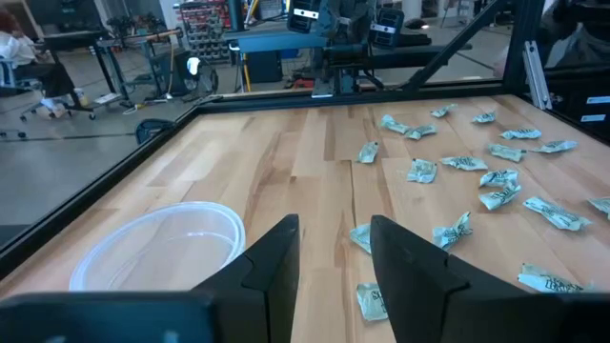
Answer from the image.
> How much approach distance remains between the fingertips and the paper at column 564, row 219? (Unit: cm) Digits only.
12.9
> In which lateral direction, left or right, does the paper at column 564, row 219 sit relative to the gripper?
right
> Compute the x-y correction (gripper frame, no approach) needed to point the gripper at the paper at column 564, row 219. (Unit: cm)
right 20.2, then down 6.6
